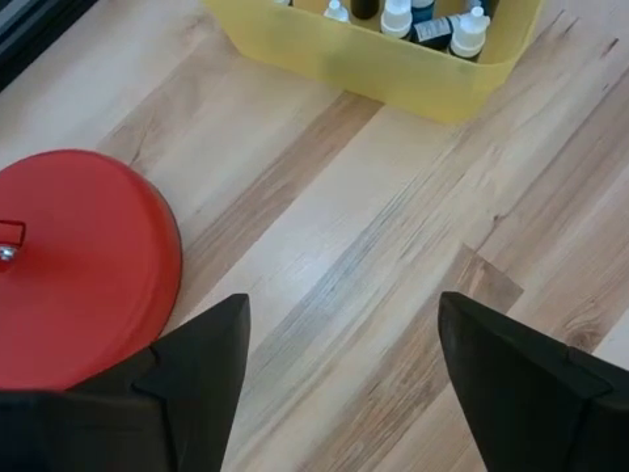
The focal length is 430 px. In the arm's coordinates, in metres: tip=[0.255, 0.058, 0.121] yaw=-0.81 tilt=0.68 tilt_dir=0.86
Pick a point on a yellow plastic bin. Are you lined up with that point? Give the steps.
Yellow plastic bin: pixel (408, 76)
Where the gripper would land if lowered vertically: (347, 350)
Gap right in the picture ≈ 0.037 m
Gap up in the picture ≈ 0.135 m
Picture right, in the arm's axes = (cos(yaw), sin(yaw)) = (cos(-0.81), sin(-0.81)) = (0.689, -0.724)
Picture up, in the arm's axes = (-sin(yaw), cos(yaw)) = (0.724, 0.689)
Move = gap right × picture right + gap up × picture up = 0.037 × (0.689, -0.724) + 0.135 × (0.724, 0.689) = (0.123, 0.066) m
New position = tip + move = (0.255, 0.058) + (0.123, 0.066) = (0.378, 0.124) m
Distance to move = √(0.123² + 0.066²) = 0.140 m
Lined up (within 0.02 m)? 0.140 ≥ 0.02, so no
